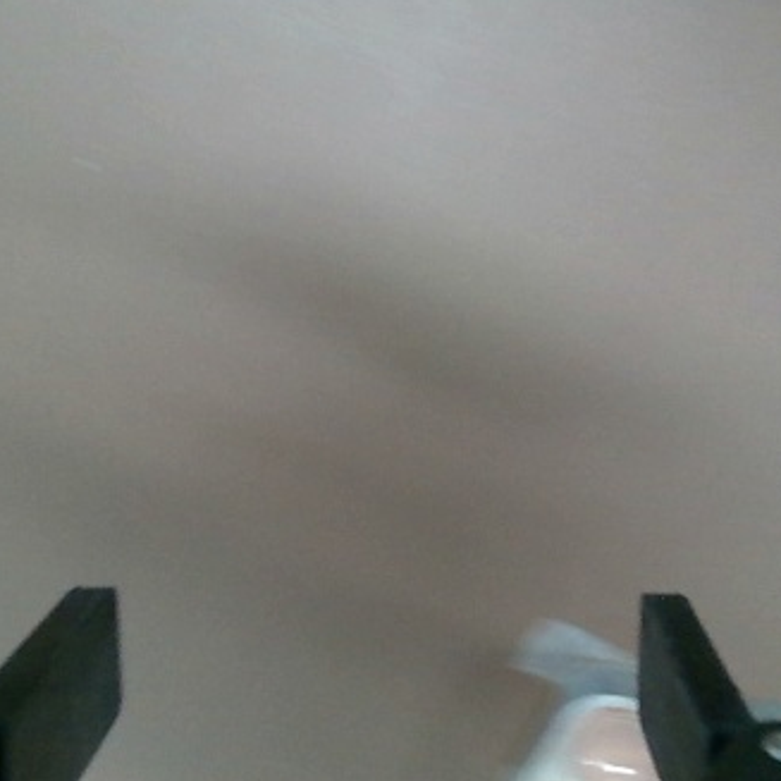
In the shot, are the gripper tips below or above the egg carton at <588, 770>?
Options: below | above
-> above
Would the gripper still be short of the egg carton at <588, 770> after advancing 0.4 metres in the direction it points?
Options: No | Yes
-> No
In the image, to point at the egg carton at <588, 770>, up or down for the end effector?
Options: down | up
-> down
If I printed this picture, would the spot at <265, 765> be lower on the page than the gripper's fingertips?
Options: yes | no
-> yes
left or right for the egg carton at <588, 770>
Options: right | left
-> right
